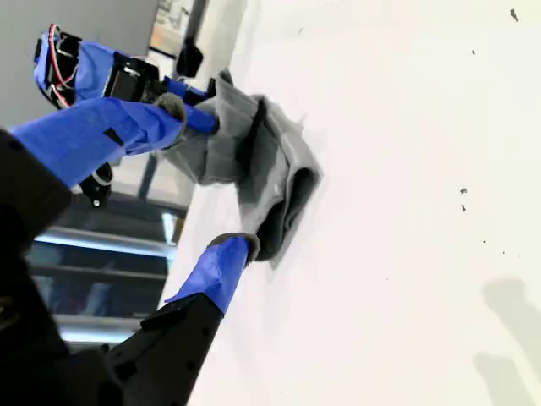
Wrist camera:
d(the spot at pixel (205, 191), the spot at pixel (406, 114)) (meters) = 0.421
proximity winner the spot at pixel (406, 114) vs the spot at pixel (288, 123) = spot at pixel (406, 114)
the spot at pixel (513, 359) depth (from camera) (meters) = 0.160
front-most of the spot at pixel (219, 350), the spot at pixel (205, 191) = spot at pixel (219, 350)
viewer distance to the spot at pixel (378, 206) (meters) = 0.246
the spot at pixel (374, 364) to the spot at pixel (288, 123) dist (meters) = 0.245
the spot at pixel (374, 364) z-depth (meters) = 0.227
